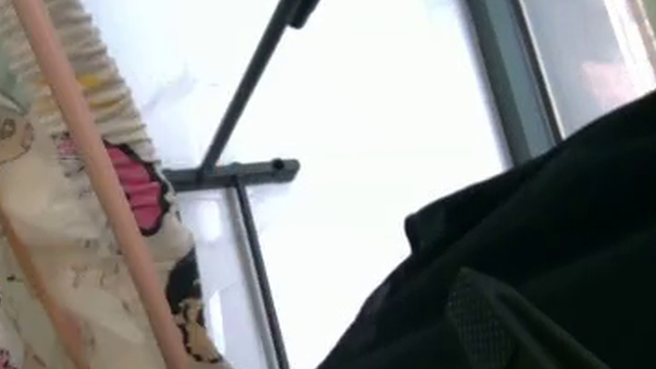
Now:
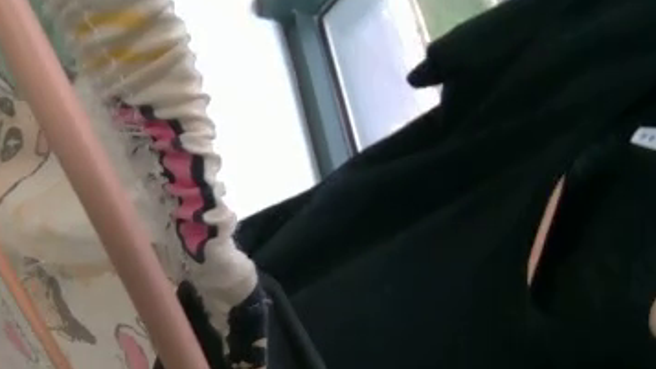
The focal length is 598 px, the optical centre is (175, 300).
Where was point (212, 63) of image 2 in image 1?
[381, 25]
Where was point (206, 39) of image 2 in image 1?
[374, 0]
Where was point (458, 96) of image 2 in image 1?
out of view
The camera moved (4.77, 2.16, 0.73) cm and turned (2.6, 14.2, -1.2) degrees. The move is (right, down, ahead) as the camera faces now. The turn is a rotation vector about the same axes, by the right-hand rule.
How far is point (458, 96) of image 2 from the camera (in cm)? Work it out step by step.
Match in image 1: out of view, so can't triangulate
Depth ≈ 48.6 cm
